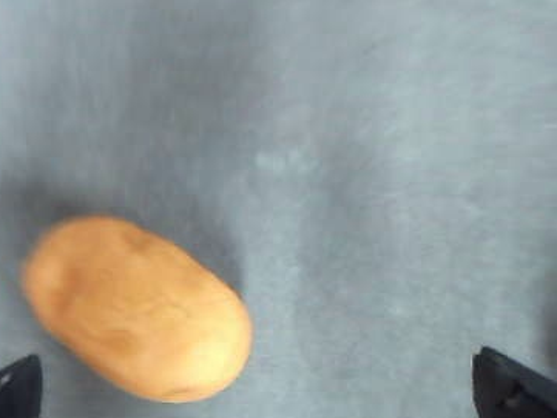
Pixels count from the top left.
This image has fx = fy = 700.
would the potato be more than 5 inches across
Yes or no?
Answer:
no
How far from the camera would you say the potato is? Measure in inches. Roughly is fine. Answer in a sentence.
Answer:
That's 10 inches.
